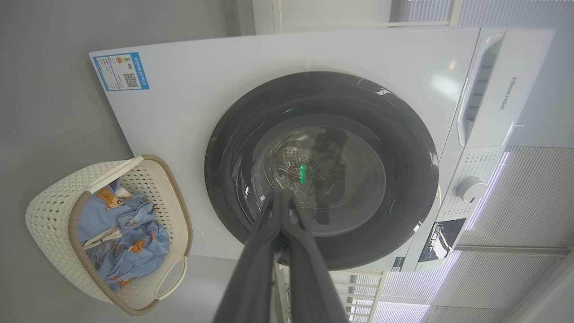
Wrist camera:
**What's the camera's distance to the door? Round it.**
43 cm

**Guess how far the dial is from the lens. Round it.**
42 cm

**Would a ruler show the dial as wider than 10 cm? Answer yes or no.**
no

